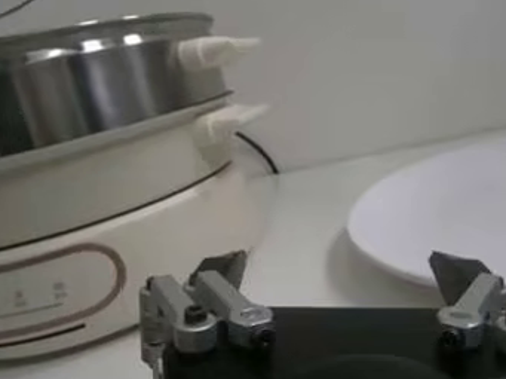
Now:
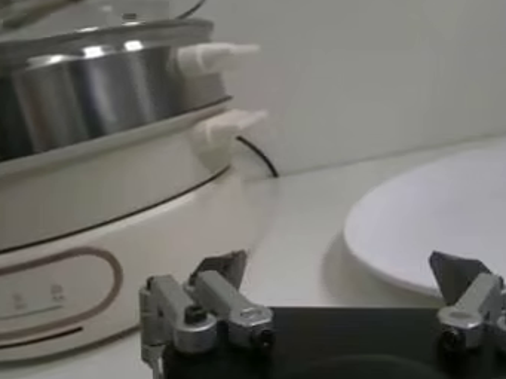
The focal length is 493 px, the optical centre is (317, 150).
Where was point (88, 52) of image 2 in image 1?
[87, 46]
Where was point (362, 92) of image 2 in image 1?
[362, 87]
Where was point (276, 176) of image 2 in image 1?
[277, 172]
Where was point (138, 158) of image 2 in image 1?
[139, 153]
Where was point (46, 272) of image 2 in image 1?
[48, 269]
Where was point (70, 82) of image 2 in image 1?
[69, 77]
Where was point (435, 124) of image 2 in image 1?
[435, 118]
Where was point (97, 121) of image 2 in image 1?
[97, 116]
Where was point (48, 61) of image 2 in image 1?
[46, 56]
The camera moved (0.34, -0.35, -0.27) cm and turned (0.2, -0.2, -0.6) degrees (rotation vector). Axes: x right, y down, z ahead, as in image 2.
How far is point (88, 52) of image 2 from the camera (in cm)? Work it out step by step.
Same point in image 1: (87, 46)
Lens distortion: small
Corrected for the turn = (87, 46) rotated by (-0.2, 0.2, 0.6) degrees = (90, 46)
Shift in y = 46 - 52 = -6 px, too small to triangulate
Depth ≈ 33.7 cm
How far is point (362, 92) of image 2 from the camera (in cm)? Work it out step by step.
Same point in image 1: (362, 87)
Lens distortion: small
Corrected for the turn = (362, 87) rotated by (-0.2, 0.2, 0.6) degrees = (364, 89)
Shift in y = 89 - 92 = -3 px, too small to triangulate
Depth ≈ 73.5 cm
